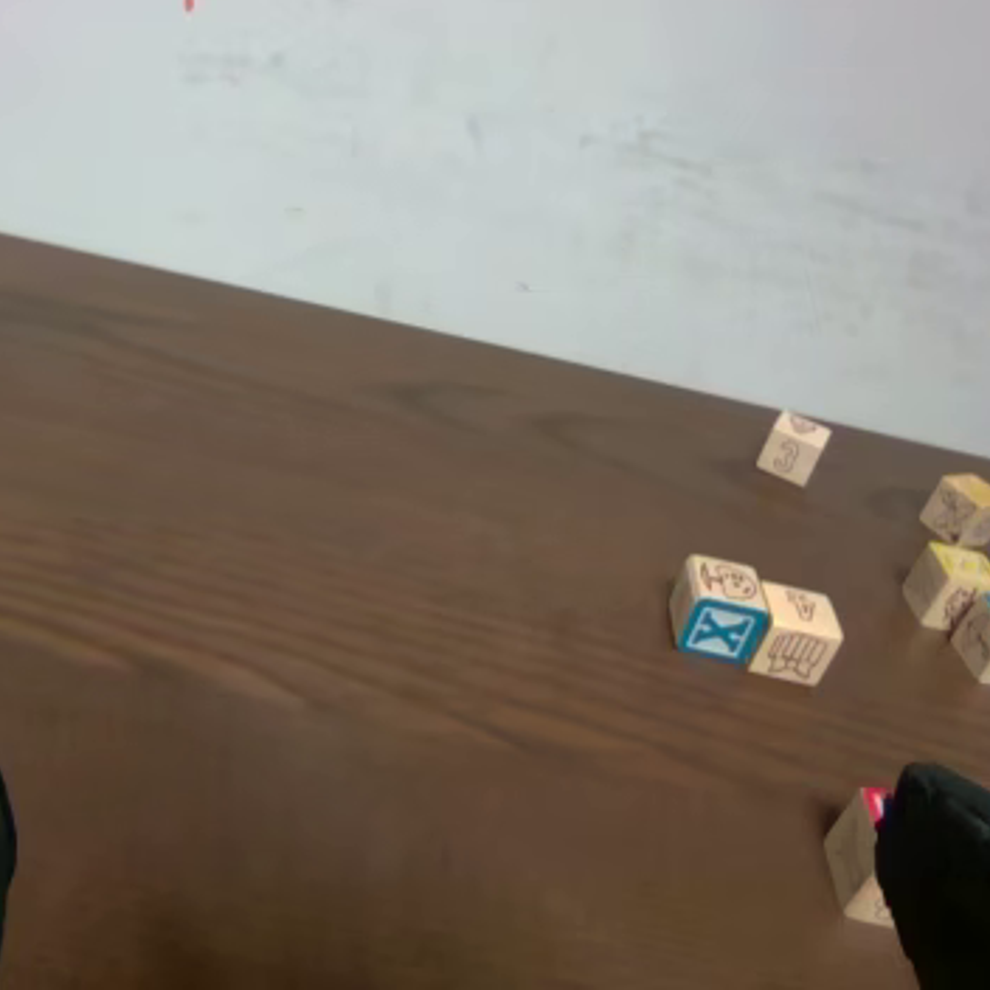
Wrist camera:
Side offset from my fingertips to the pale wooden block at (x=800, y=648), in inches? 5.7 in to the right, roughly.
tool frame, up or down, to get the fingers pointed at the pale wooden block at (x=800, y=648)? Shift down.
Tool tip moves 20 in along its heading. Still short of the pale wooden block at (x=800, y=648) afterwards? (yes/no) no
